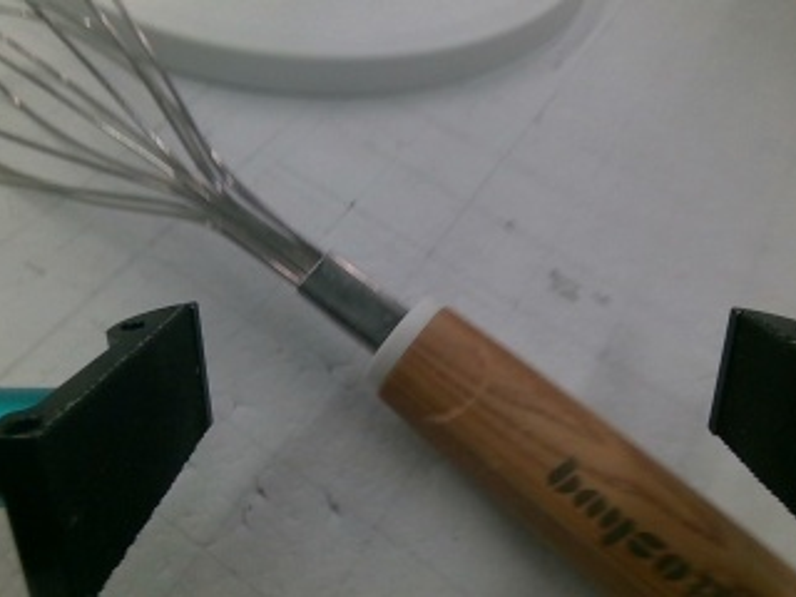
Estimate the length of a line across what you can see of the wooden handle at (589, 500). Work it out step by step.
Actual size ~ 2.1 cm
Edge pixels: (554, 545), (631, 447)
Size in the image = sqrt((631 - 554)**2 + (545 - 447)**2) = 125 px
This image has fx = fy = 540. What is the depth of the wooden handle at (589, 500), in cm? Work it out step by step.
Depth = focal length * actual size / size in the image = 540 * 2.1 / 125 = 9.1 cm
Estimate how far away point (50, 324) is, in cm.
11.2
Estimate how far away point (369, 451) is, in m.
0.105
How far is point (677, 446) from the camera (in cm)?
11.3
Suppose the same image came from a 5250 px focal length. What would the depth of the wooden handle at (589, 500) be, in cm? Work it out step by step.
Depth = focal length * actual size / size in the image = 5250 * 2.1 / 125 = 88.2 cm
